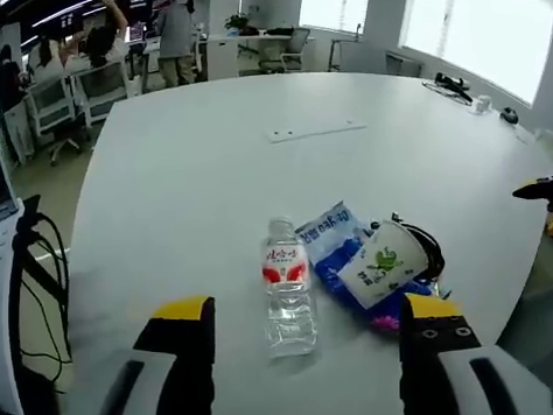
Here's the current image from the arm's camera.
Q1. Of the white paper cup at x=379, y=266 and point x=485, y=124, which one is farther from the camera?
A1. point x=485, y=124

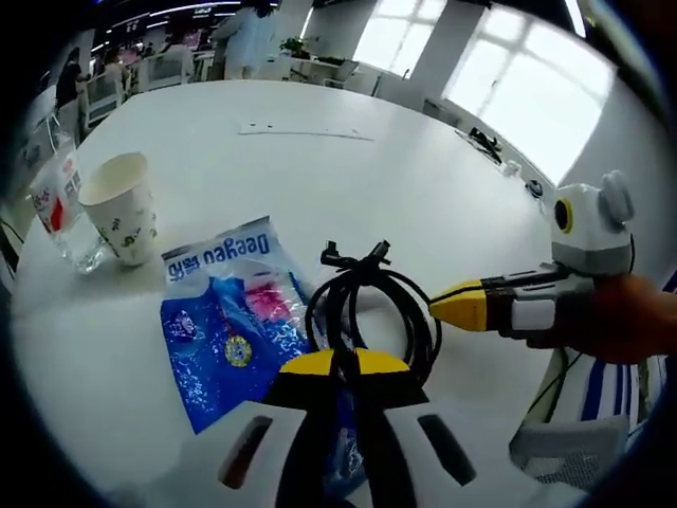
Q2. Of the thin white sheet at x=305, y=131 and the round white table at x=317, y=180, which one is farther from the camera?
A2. the thin white sheet

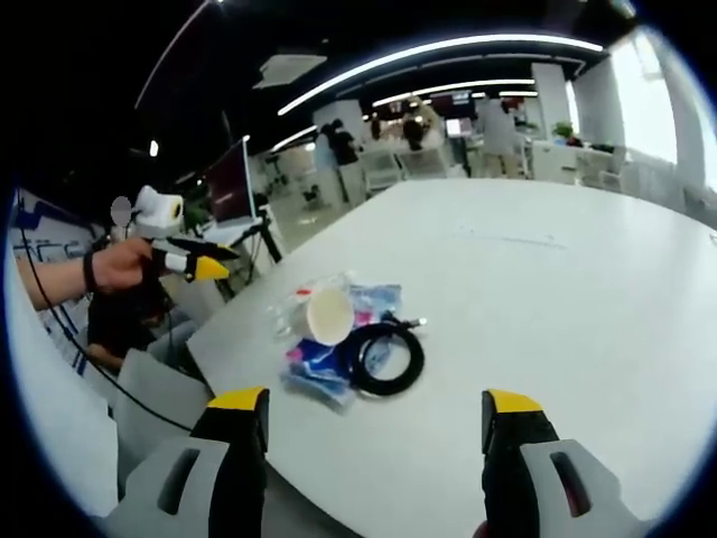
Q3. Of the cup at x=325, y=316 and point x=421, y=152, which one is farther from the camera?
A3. point x=421, y=152

